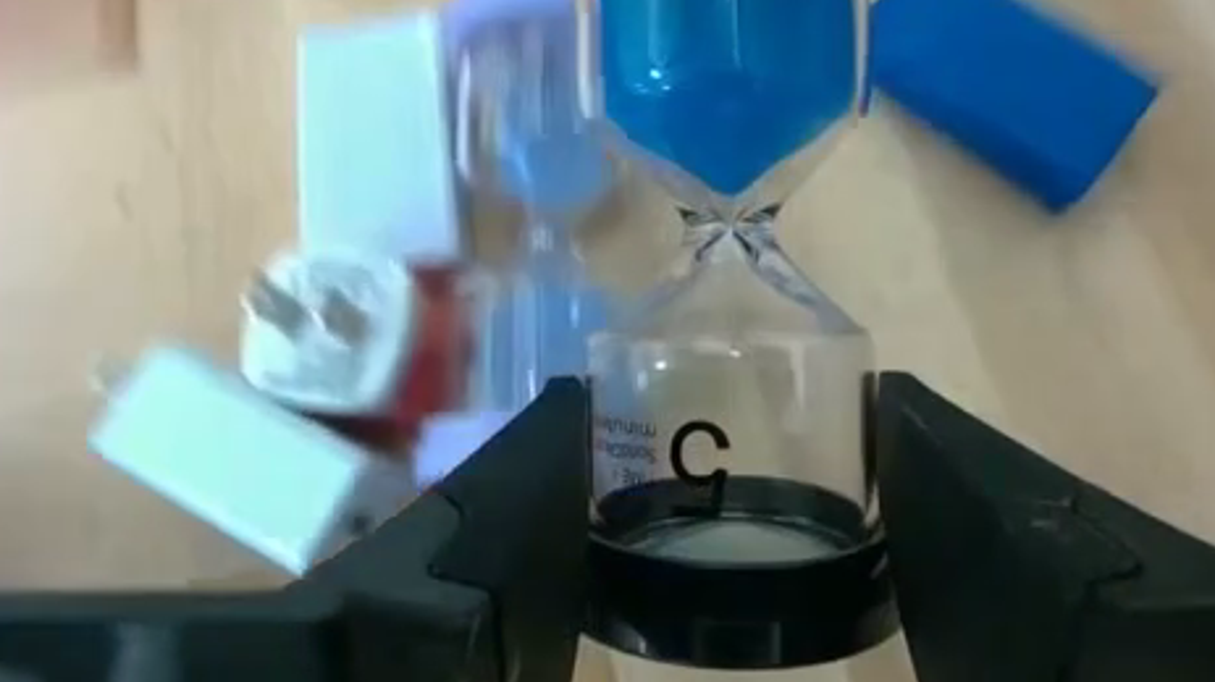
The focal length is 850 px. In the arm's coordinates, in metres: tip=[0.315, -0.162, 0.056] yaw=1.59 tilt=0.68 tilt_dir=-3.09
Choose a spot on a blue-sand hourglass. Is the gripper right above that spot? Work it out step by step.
Blue-sand hourglass: pixel (728, 95)
Spot straight below the gripper: (734, 410)
Gap right in the image ≈ 0.000 m
Gap up in the image ≈ 0.029 m
Image right, in the arm's axes = (cos(yaw), sin(yaw)) = (cos(1.59), sin(1.59)) = (-0.019, 1.000)
Image up, in the arm's axes = (-sin(yaw), cos(yaw)) = (-1.000, -0.019)
Move = gap right × image right + gap up × image up = 0.000 × (-0.019, 1.000) + 0.029 × (-1.000, -0.019) = (-0.029, -0.001) m
Target = tip + move = (0.315, -0.162) + (-0.029, -0.001) = (0.286, -0.163) m
Distance to move = √((-0.029)² + (-0.001)²) = 0.029 m
Lined up (within 0.02 m)? 0.029 ≥ 0.02, so no
